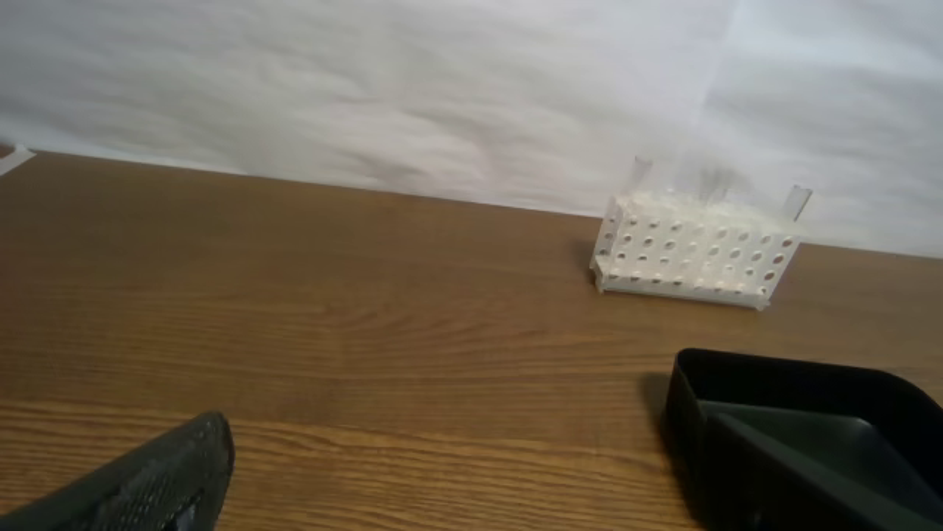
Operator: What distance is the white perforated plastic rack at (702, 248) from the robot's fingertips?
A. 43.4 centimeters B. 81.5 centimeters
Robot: A
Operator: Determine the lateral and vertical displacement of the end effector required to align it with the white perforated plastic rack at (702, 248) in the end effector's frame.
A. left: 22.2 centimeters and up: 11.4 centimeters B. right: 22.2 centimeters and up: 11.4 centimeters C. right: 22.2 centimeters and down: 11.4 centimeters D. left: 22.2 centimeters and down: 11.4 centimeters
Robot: C
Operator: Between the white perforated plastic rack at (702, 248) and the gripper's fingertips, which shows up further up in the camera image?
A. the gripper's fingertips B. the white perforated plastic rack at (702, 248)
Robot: B
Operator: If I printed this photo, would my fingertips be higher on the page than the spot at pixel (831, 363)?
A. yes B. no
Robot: B
